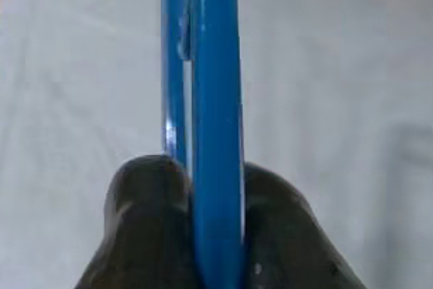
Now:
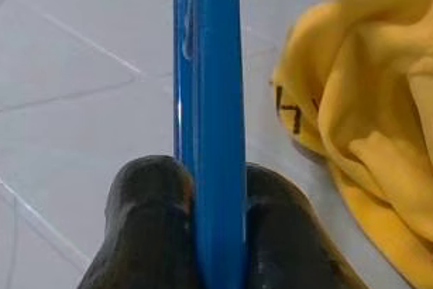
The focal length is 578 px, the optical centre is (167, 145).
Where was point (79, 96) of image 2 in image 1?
[125, 66]
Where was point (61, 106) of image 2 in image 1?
[116, 74]
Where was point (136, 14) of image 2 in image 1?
[137, 6]
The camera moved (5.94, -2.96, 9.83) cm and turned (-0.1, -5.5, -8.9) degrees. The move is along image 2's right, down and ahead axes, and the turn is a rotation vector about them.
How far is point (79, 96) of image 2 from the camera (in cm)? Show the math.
Same point in image 1: (125, 66)
Lens distortion: small
With the camera's turn undone = (125, 66) rotated by (0.1, 5.5, 8.9) degrees = (193, 64)
Disparity in x = 193 − 79 = 114 px
Pixels from centre = 193 − 167 = 26 px
Depth = (focal length × move right − pixels from centre × move ahead) ÷ disparity = (578 × 5.94 − 26 × 9.83) ÷ 114 = (3433.32 − 255.58) ÷ 114 = 3177.74 ÷ 114 = 27.9 cm
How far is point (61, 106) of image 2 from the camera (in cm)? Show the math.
Same point in image 1: (116, 74)
Lens distortion: small
With the camera's turn undone = (116, 74) rotated by (0.1, 5.5, 8.9) degrees = (183, 70)
Disparity in x = 183 − 61 = 122 px
Pixels from centre = 183 − 167 = 16 px
Depth = (focal length × move right − pixels from centre × move ahead) ÷ disparity = (578 × 5.94 − 16 × 9.83) ÷ 122 = (3433.32 − 157.28) ÷ 122 = 3276.04 ÷ 122 = 26.9 cm
